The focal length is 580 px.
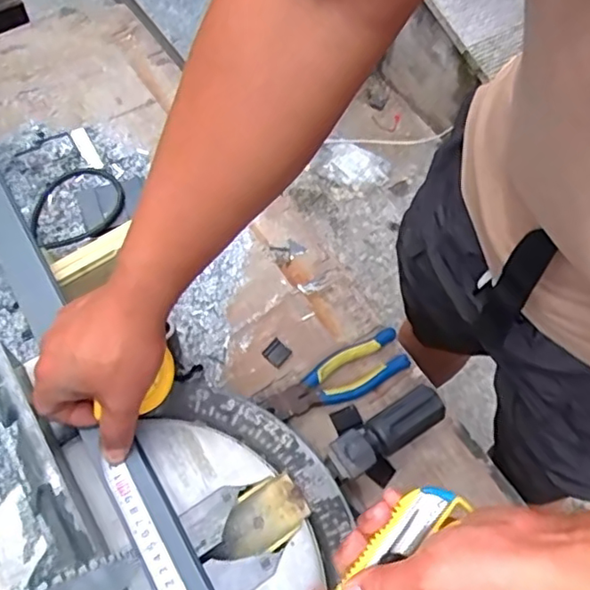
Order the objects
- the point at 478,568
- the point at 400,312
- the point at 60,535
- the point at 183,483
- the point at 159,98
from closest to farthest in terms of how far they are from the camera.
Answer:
the point at 478,568
the point at 60,535
the point at 183,483
the point at 159,98
the point at 400,312

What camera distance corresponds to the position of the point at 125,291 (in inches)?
15.61

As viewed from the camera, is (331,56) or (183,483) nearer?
(331,56)

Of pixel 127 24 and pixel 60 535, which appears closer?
pixel 60 535

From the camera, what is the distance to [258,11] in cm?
30.3

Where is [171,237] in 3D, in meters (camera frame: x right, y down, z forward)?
(-0.081, -0.038, 0.375)

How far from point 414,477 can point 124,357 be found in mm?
333

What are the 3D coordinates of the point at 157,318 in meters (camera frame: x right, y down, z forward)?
(-0.100, 0.016, 0.417)

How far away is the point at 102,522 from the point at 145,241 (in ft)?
0.831

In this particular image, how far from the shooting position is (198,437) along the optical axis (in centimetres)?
52.8

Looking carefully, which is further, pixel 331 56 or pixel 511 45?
pixel 511 45

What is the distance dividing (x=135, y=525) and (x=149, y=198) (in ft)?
0.854

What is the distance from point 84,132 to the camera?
0.766m

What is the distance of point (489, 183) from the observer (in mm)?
568

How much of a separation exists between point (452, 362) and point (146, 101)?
66.4 centimetres

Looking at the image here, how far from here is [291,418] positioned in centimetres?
61.5

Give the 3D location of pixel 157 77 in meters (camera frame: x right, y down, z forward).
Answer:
(-0.203, -0.320, 0.825)

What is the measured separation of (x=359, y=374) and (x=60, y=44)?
65.6cm

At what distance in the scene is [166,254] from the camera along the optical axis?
0.382 meters

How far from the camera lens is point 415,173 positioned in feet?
5.542

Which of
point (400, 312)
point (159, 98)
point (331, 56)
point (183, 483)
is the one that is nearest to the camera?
point (331, 56)

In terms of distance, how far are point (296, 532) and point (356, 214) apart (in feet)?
3.892

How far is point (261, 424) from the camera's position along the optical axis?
1.843ft
